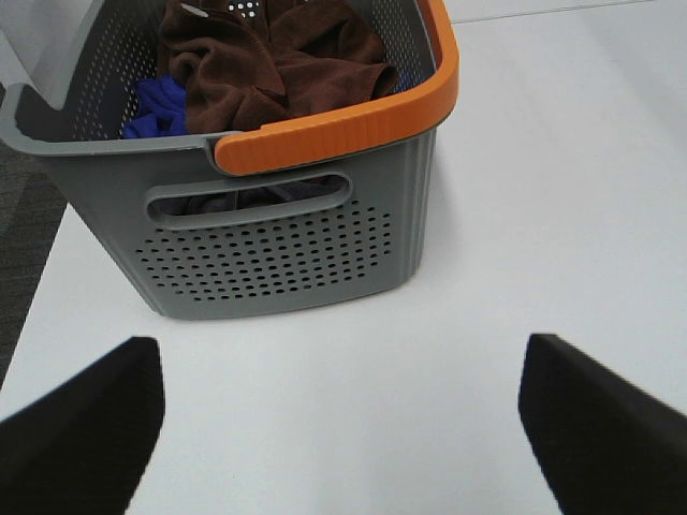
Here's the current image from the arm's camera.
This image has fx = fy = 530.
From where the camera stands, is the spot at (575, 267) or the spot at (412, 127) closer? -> the spot at (412, 127)
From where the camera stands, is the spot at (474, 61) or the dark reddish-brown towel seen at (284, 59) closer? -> the dark reddish-brown towel seen at (284, 59)
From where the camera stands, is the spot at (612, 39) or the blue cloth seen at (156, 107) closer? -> the blue cloth seen at (156, 107)
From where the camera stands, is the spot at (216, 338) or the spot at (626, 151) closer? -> the spot at (216, 338)
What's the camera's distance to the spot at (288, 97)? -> 455 mm
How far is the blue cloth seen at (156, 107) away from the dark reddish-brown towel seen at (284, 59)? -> 129 mm
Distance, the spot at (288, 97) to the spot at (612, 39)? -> 437 mm
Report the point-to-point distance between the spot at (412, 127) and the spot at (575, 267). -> 228 mm
